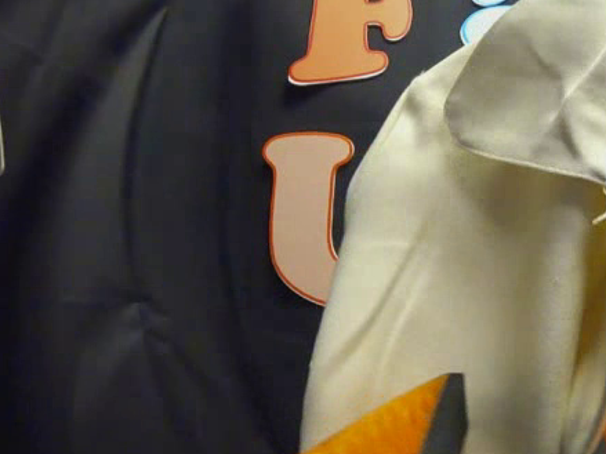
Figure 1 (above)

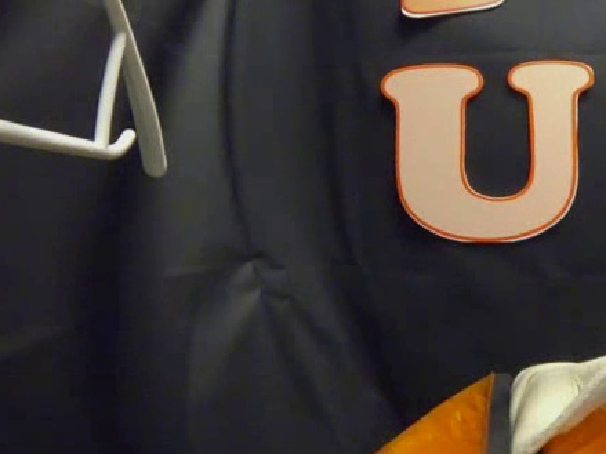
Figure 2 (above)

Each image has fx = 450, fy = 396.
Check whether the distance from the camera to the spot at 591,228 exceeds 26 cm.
yes
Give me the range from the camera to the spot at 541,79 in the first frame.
11.7 cm
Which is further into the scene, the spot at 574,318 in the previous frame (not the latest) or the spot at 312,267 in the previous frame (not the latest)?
the spot at 312,267 in the previous frame (not the latest)
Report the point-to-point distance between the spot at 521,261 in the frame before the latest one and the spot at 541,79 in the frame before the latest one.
6.8 cm
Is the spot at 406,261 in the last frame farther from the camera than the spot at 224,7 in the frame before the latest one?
no
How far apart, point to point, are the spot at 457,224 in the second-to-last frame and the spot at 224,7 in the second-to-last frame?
91.3 cm
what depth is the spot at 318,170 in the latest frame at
75.2 cm
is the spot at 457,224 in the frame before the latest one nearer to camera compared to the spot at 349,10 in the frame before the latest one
yes
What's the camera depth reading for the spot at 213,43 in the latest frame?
75.3 cm
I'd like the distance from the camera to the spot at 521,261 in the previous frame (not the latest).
12.5 cm
